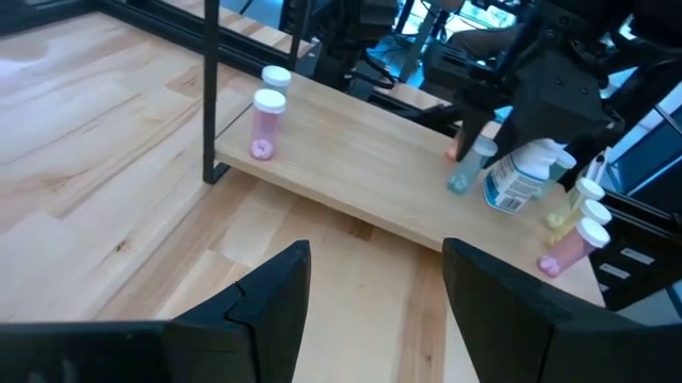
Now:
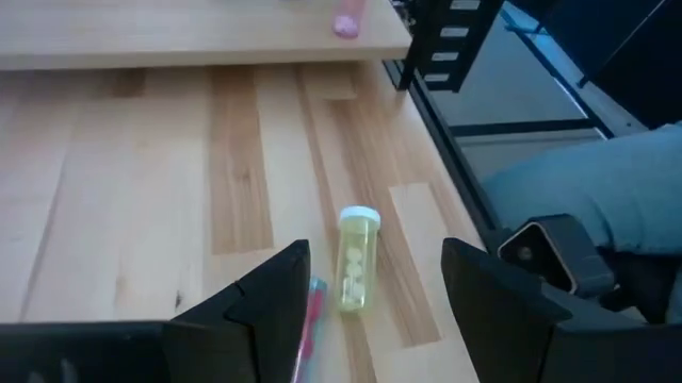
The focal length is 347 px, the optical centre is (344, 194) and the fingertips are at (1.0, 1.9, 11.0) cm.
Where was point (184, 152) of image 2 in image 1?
[385, 308]
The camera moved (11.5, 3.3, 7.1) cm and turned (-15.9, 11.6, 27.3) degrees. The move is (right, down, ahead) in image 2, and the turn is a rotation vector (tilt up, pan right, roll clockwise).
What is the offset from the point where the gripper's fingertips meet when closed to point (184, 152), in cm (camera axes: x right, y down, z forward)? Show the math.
In image 1: (385, 308)
Lens distortion: small
With the camera's turn undone = (385, 308) rotated by (15.9, -11.6, -27.3) degrees = (339, 197)
Disparity in x = 339 - 184 = 155 px
Pixels from centre = 339 - 344 = -5 px
Depth = (focal length * move right - pixels from centre * move ahead) / disparity = (347 * 11.5 - (-5) * 7.1) / 155 = (3990.5 - (-35.5)) / 155 = 4026 / 155 = 26.0 cm
Right of the camera = (x - centre x) * depth / focal length = (184 - 344) * 26.0 / 347 = -12.0 cm
Down from the camera = (y - centre y) * depth / focal length = (152 - 194) * 26.0 / 347 = -3.1 cm
From the fingertips = (right, down, depth) - fingertips = (-12.0, -3.1, 26.0) - (1.0, 1.9, 11.0) = (-13.0, -5.0, 15.0) cm
Would closing now pinch that exact spot? no
